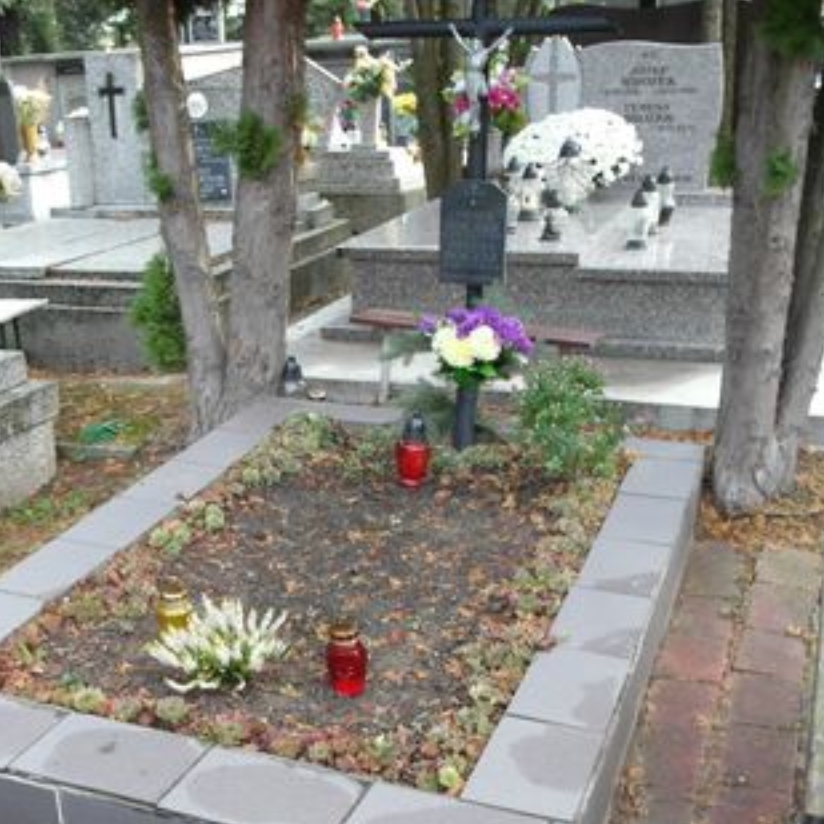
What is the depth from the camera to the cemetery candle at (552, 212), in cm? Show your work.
Opposite edges: (551, 189), (549, 242)
True size across the view: about 23.6 cm
Apparent size = sqrt((551 - 549)^2 + (242 - 189)^2) = 53 px
Focal length: about 1180 px
Distance = focal length * true size / apparent size = 1180 * 23.6 / 53 = 525.4 cm
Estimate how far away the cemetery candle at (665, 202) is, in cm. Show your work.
Opposite edges: (667, 169), (666, 226)
True size across the view: about 27.3 cm
Apparent size = sqrt((667 - 666)^2 + (226 - 169)^2) = 57 px
Distance = focal length * true size / apparent size = 1180 * 27.3 / 57 = 565.2 cm
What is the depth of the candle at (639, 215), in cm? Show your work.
Opposite edges: (644, 188), (636, 250)
True size across the view: about 27.2 cm
Apparent size = sqrt((644 - 636)^2 + (250 - 188)^2) = 63 px
Distance = focal length * true size / apparent size = 1180 * 27.2 / 63 = 509.5 cm
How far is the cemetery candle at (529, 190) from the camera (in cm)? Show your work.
Opposite edges: (531, 165), (527, 222)
True size across the view: about 27.3 cm
Apparent size = sqrt((531 - 527)^2 + (222 - 165)^2) = 57 px
Distance = focal length * true size / apparent size = 1180 * 27.3 / 57 = 565.2 cm
